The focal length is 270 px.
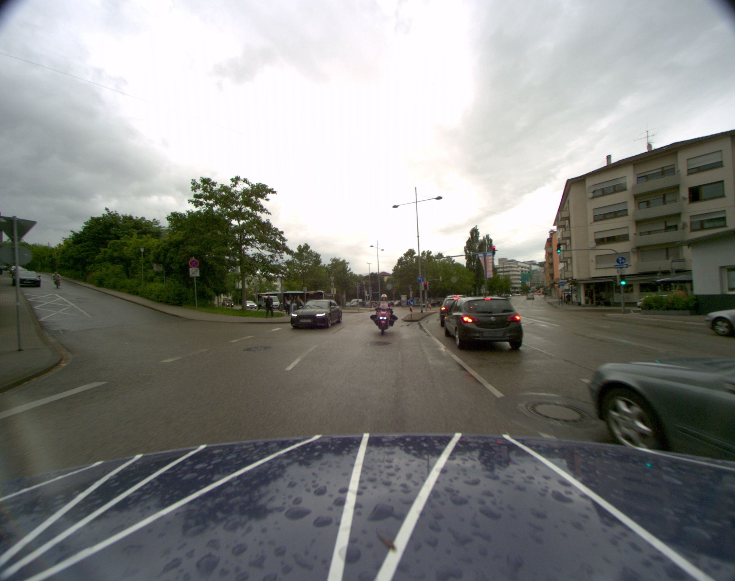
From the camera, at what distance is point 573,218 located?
35.9m

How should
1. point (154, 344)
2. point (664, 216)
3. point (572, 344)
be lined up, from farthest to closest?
1. point (664, 216)
2. point (154, 344)
3. point (572, 344)

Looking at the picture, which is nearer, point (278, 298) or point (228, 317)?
point (228, 317)

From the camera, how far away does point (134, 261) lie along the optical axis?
27482mm

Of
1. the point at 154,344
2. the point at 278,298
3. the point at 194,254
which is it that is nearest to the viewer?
the point at 154,344

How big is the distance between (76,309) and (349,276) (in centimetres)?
3477

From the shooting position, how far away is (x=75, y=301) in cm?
2056

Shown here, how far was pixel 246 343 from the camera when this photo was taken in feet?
32.2

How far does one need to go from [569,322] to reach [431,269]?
55653 mm

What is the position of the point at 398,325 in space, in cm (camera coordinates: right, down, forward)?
(181, 204, 1578)

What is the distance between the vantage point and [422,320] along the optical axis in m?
18.7

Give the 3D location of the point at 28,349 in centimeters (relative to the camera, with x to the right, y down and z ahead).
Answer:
(-1076, 189, 856)

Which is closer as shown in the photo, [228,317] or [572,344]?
[572,344]

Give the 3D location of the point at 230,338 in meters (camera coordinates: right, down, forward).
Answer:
(-5.58, 1.97, 10.99)

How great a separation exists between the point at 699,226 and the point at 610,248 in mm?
6721

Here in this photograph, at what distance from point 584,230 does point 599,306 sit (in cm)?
964

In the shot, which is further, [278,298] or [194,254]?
[278,298]

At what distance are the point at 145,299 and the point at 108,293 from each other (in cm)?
597

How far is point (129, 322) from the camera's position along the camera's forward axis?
14.2 meters

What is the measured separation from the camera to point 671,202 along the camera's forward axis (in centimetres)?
3199

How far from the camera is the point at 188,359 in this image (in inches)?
288

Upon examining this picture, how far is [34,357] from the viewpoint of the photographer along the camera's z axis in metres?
7.30

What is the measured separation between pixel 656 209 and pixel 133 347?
44397 millimetres
